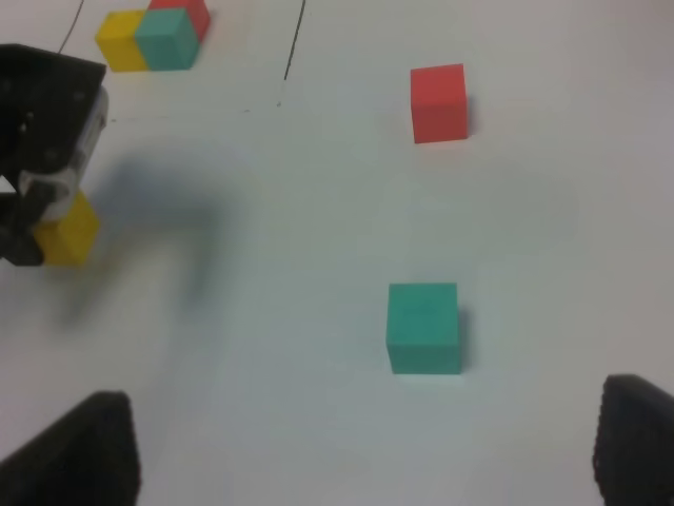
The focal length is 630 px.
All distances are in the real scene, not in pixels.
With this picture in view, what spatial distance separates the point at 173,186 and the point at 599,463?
0.452m

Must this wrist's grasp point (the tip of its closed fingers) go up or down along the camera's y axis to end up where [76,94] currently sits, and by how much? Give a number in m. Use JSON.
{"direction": "up", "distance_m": 0.118}

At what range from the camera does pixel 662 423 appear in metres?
0.096

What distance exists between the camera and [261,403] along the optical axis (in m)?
0.394

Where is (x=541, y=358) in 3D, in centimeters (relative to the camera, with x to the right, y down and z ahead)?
(12.3, 6.1, 37.9)

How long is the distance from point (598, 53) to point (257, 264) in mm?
328

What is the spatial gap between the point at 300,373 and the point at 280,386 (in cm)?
1.5

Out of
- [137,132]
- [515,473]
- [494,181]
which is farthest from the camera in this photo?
[137,132]

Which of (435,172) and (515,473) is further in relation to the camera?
(435,172)

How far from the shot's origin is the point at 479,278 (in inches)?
16.49

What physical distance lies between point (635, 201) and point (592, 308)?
0.300 feet

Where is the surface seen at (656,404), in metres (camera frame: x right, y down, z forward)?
(0.051, 0.023, 0.102)

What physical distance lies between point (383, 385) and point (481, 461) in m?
0.071

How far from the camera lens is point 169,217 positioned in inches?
19.73

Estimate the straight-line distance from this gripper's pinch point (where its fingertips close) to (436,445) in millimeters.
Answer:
258

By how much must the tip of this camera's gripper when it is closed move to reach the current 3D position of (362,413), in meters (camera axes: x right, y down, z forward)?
(0.012, 0.063, 0.259)

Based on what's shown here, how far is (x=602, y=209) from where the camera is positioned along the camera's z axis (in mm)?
434

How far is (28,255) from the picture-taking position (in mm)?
375

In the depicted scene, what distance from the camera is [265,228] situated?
1.566ft

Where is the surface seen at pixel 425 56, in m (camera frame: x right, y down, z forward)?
(0.081, -0.176, 0.561)

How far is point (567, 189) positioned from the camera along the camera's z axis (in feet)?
1.475

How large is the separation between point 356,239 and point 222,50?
0.914ft

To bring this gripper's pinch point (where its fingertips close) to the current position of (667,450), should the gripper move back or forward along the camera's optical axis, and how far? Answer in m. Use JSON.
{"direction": "back", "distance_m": 0.025}

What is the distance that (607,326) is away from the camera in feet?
1.260

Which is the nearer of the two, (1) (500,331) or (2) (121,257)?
(1) (500,331)

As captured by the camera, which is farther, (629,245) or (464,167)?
(464,167)

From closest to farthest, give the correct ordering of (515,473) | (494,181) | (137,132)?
(515,473) → (494,181) → (137,132)
